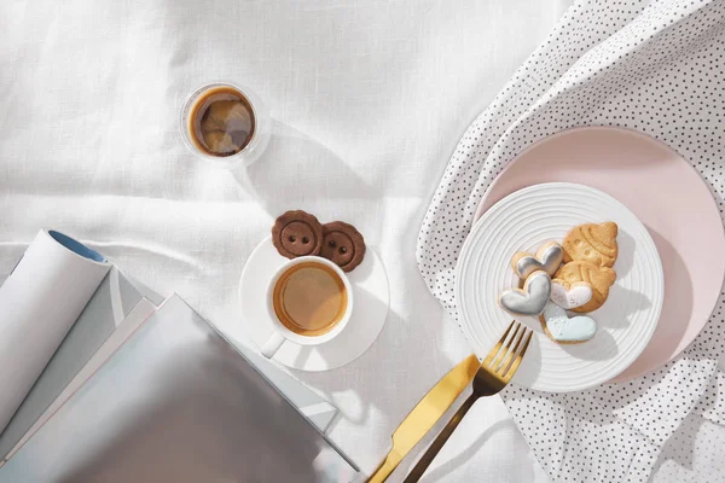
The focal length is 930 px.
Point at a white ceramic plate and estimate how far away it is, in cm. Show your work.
Position in the image: (533, 231)
Edge pixels: (482, 216), (639, 351)
Size in pixels = √((639 - 482)² + (351 - 216)²) = 207 px
Actual size ≈ 16.3 cm
Depth = focal length × actual size / size in pixels = 930 × 16.3 / 207 = 73.2 cm
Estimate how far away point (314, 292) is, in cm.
79.2
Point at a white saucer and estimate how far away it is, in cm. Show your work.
Position in the image: (340, 344)
Edge pixels: (239, 298), (384, 323)
Size in pixels = √((384 - 239)² + (323 - 298)²) = 147 px
Actual size ≈ 12.6 cm
Depth = focal length × actual size / size in pixels = 930 × 12.6 / 147 = 79.7 cm
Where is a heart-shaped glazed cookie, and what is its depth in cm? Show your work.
Position in the image: (538, 260)
Edge pixels: (512, 268), (563, 252)
Size in pixels = √((563 - 512)² + (268 - 252)²) = 53 px
Actual size ≈ 4.1 cm
Depth = focal length × actual size / size in pixels = 930 × 4.1 / 53 = 71.9 cm
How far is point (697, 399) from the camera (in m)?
0.740
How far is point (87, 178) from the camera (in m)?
0.837
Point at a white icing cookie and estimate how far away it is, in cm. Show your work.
Position in the image: (567, 326)
Edge pixels: (539, 318), (595, 333)
Size in pixels = √((595 - 539)² + (333 - 318)²) = 58 px
Actual size ≈ 4.5 cm
Depth = focal length × actual size / size in pixels = 930 × 4.5 / 58 = 72.2 cm
